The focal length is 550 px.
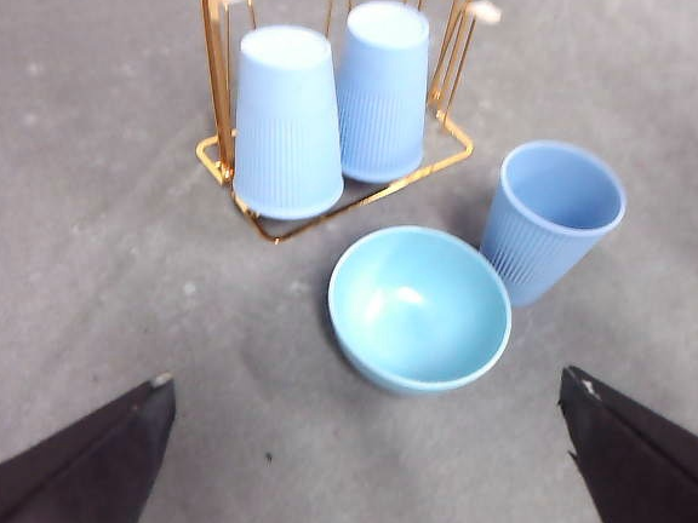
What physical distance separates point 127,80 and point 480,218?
35.7 centimetres

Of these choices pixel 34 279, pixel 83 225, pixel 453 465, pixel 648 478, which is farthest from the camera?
pixel 83 225

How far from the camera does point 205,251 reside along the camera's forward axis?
0.428 m

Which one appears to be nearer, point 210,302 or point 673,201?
point 210,302

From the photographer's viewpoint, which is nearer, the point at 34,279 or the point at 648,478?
the point at 648,478

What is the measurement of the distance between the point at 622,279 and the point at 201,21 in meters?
0.500

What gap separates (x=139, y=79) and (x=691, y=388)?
54.6cm

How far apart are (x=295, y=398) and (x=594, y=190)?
9.95 inches

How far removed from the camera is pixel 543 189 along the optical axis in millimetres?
412

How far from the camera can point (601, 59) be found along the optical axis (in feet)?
2.151

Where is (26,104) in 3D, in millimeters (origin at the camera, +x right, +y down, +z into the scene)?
(-285, -139, 498)

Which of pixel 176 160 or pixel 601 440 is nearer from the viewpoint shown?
pixel 601 440

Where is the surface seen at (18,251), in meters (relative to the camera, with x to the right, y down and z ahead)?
(-0.239, -0.008, 0.410)

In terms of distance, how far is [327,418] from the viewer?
0.363m

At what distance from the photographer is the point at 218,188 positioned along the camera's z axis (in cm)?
46.7

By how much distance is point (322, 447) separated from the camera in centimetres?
35.1

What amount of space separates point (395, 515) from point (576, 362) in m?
0.178

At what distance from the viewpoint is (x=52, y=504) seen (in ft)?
0.280

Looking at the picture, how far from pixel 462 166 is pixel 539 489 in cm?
29.1

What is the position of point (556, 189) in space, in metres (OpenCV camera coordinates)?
(0.156, -0.054, 0.407)

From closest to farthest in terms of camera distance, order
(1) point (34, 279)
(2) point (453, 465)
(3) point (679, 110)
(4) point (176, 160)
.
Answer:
(2) point (453, 465)
(1) point (34, 279)
(4) point (176, 160)
(3) point (679, 110)

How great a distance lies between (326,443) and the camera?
35.3 centimetres

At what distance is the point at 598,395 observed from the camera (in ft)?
0.341
